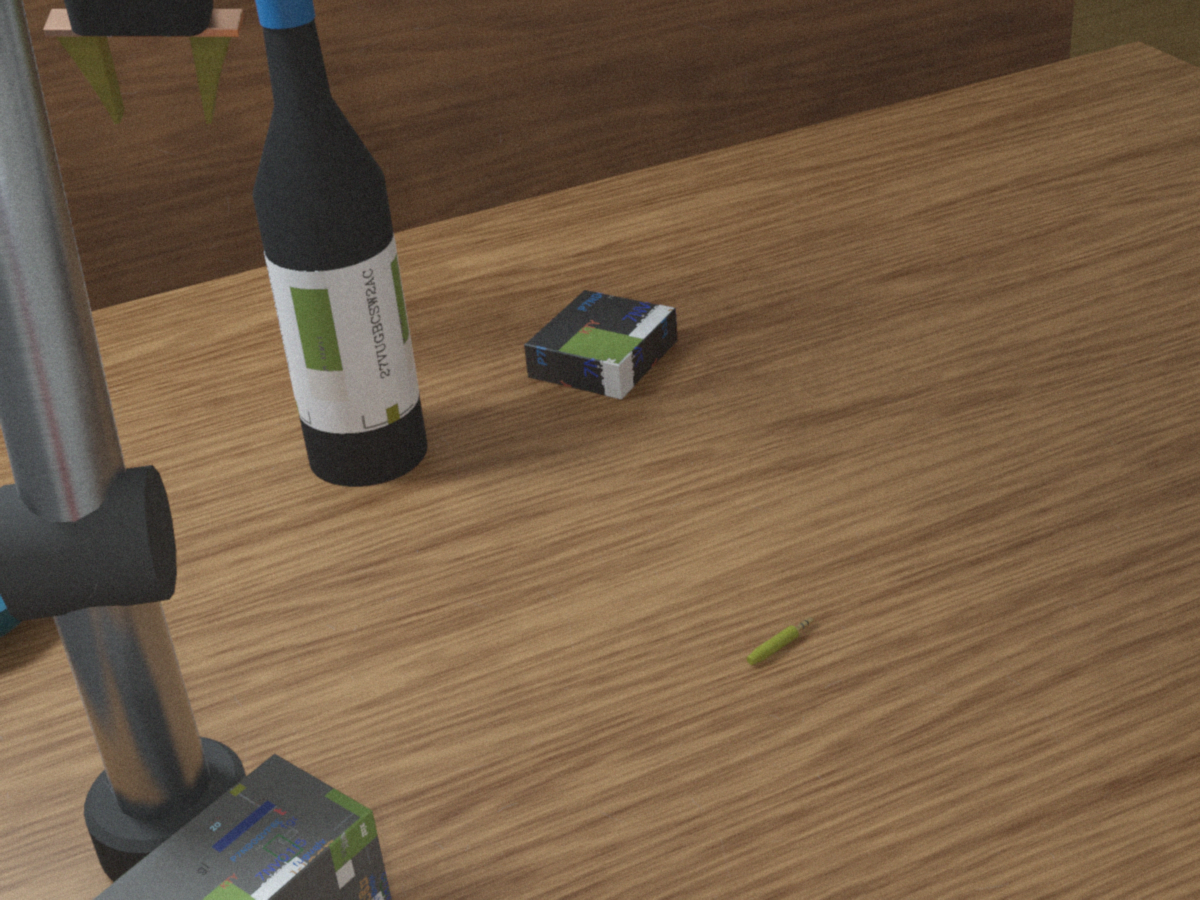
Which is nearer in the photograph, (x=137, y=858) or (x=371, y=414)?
(x=137, y=858)

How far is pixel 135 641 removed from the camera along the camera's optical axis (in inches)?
27.27

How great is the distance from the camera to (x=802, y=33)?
1.504 m

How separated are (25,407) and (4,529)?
0.053m

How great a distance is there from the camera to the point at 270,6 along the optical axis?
2.856 ft

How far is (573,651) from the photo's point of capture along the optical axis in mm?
872

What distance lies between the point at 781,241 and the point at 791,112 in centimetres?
33.8

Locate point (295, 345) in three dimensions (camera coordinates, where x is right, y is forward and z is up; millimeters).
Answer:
(-180, 969, 62)

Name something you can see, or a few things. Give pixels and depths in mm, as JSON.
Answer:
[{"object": "plug", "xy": [777, 642], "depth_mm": 856}, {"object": "bottle", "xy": [333, 269], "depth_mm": 932}]

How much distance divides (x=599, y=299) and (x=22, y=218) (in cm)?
56.3

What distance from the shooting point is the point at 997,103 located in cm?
143.2

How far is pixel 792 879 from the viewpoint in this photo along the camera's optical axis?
2.404ft

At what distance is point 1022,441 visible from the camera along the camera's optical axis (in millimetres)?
1002

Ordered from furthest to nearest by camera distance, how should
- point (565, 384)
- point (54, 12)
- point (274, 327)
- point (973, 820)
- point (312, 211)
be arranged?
point (274, 327)
point (565, 384)
point (54, 12)
point (312, 211)
point (973, 820)

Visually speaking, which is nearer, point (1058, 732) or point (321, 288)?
point (1058, 732)

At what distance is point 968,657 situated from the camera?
84.5 centimetres

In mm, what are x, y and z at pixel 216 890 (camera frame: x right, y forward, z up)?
(-154, 657, -176)

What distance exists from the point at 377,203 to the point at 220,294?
1.148 ft
